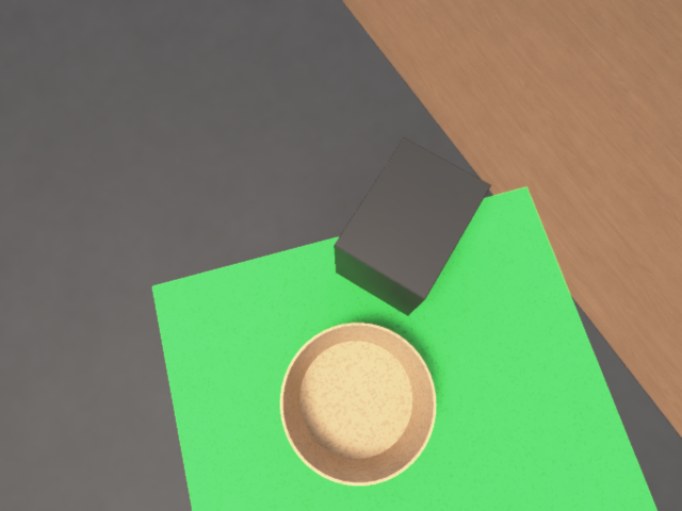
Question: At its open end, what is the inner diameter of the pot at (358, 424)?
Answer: 10.8 cm

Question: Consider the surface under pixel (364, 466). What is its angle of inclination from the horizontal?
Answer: 80°

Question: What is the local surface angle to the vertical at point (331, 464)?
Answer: 9°

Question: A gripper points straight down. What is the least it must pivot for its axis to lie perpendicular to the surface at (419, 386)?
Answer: 81°

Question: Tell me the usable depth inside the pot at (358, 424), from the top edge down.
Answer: 5.3 cm

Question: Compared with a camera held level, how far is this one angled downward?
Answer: 75°

